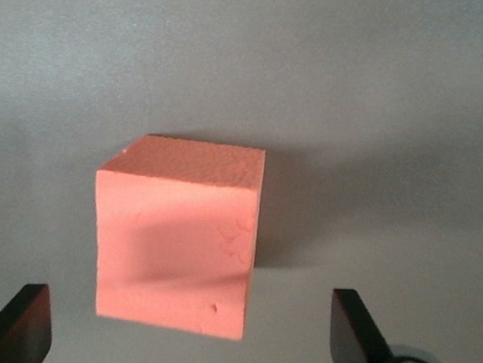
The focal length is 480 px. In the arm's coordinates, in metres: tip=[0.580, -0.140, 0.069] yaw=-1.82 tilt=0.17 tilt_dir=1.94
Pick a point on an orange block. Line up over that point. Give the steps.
Orange block: at (178, 234)
Going straight down, the gripper lands at: (200, 288)
Gap right in the image: about -0.008 m
Gap up in the image: about 0.022 m
Image right, in the arm's axes = (cos(yaw), sin(yaw)) = (cos(-1.82), sin(-1.82)) = (-0.247, -0.969)
Image up, in the arm's axes = (-sin(yaw), cos(yaw)) = (0.969, -0.247)
Move = gap right * image right + gap up * image up = -0.008 * (-0.247, -0.969) + 0.022 * (0.969, -0.247) = (0.023, 0.002) m
Target = tip + move = (0.580, -0.140) + (0.023, 0.002) = (0.603, -0.138) m
Length of the move = sqrt(0.023^2 + 0.002^2) = 0.023 m
Lined up before the move (within 0.02 m)? 0.023 >= 0.02, so no
